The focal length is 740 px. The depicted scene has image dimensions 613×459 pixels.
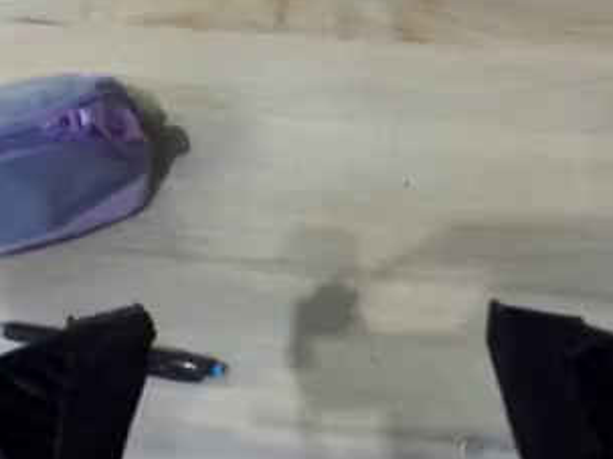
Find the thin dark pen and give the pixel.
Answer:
(172, 364)

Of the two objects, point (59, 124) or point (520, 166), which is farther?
point (520, 166)

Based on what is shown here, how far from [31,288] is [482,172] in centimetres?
27.4

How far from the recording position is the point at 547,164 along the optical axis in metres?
0.417

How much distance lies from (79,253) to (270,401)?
14.3 centimetres

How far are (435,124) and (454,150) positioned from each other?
0.060ft

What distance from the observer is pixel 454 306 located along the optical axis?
41.7cm

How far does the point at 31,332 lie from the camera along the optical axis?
1.436ft

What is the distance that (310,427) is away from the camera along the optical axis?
16.61 inches

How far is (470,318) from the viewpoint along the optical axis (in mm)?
416

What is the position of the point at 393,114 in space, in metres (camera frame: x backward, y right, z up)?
(-0.428, 0.050, 0.066)

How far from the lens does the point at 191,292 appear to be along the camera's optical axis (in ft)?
1.425

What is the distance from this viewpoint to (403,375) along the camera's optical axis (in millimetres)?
418

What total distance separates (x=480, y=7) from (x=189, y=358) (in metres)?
0.262

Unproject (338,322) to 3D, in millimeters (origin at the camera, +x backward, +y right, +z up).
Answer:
(-424, 19, -54)

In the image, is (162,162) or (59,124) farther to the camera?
(162,162)

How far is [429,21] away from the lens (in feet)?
1.406
